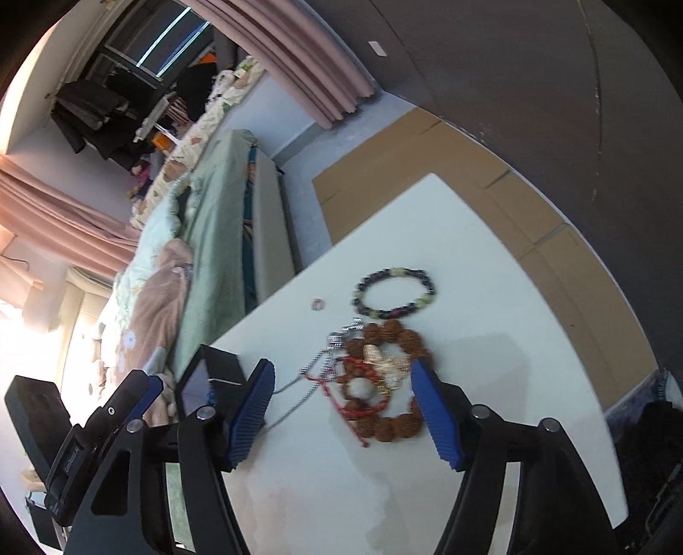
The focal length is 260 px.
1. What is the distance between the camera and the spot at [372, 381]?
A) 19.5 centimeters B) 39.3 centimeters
A)
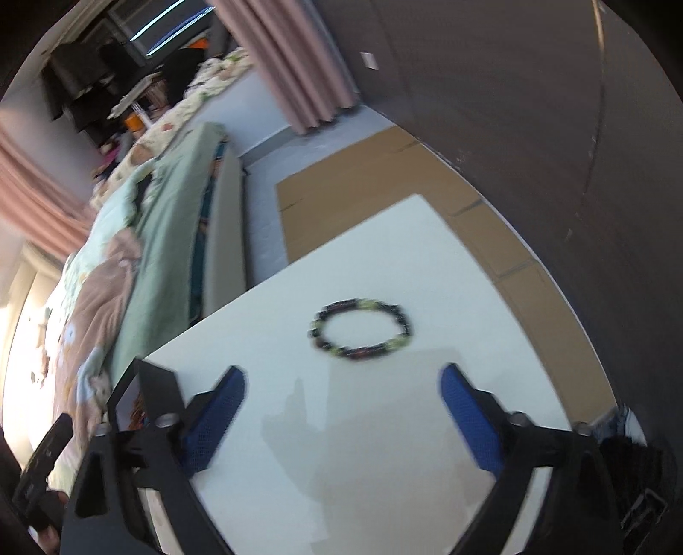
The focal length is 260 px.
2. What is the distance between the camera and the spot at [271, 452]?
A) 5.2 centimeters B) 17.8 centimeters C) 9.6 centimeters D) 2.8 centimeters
B)
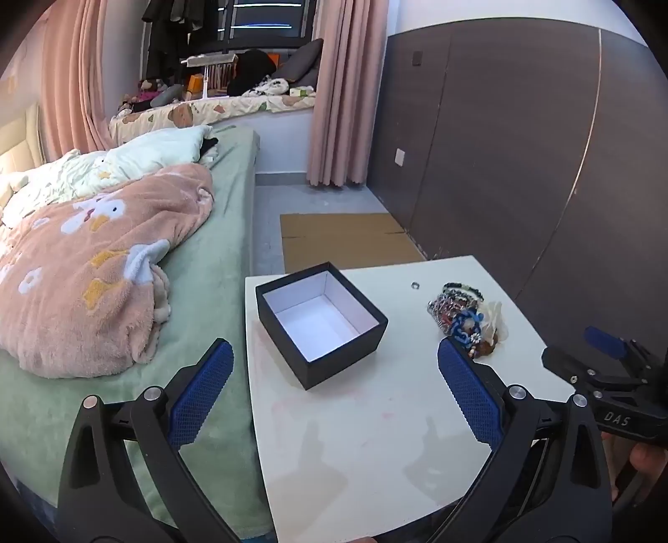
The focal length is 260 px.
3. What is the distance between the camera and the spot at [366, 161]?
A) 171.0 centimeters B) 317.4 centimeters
A)
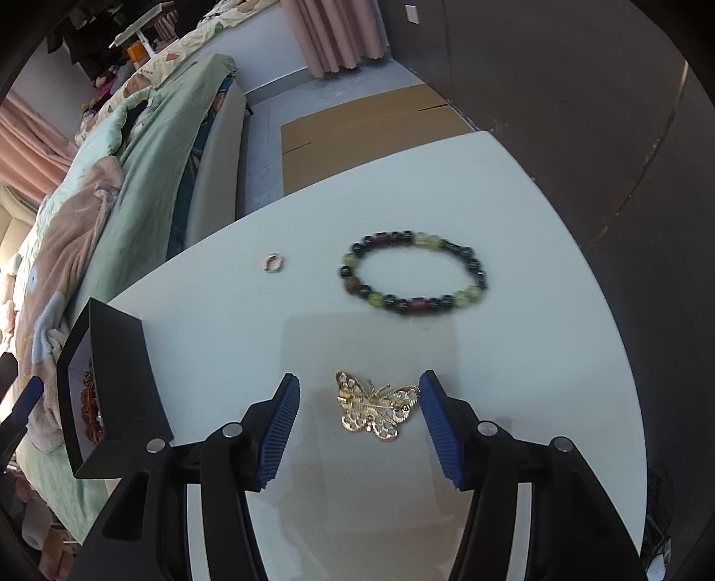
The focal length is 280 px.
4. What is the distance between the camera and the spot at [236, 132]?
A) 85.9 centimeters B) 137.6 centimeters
A)
